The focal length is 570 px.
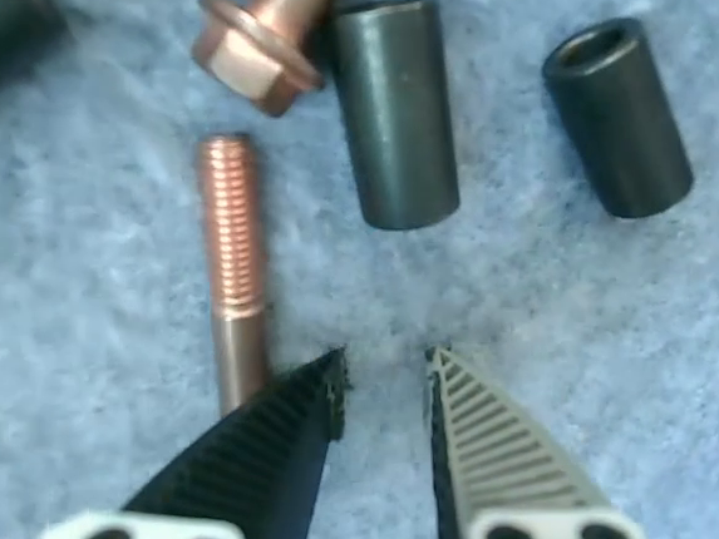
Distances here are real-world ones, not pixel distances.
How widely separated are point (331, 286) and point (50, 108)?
55 mm

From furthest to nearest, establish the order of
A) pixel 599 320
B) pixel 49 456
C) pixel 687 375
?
pixel 687 375 > pixel 599 320 > pixel 49 456

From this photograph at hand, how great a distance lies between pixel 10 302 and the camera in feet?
0.309

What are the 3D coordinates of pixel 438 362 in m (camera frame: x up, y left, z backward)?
(-0.019, -0.016, -0.115)

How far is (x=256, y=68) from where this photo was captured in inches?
2.92

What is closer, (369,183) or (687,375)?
(369,183)

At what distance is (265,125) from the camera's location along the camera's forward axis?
0.301 feet

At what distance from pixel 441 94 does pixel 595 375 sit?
0.095 m

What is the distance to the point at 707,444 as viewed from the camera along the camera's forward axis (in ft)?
0.582

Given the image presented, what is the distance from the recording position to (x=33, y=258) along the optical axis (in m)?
0.092

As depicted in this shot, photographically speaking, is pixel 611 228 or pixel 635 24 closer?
pixel 635 24

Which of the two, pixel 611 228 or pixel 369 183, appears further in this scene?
pixel 611 228

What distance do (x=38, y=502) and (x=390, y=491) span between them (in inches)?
3.09

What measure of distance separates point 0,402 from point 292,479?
55 millimetres

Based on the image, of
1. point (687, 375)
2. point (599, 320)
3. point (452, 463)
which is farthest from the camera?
point (687, 375)

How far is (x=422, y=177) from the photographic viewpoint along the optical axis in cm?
8.9

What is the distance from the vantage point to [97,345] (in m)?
0.102

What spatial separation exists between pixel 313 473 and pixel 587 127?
81 mm

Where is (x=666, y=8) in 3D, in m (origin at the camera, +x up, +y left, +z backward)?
(0.048, -0.057, -0.103)

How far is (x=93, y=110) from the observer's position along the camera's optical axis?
8.4cm

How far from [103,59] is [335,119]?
0.035m

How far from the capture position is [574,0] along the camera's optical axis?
0.097 metres

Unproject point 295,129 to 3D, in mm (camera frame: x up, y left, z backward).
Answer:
(23, 11, -94)
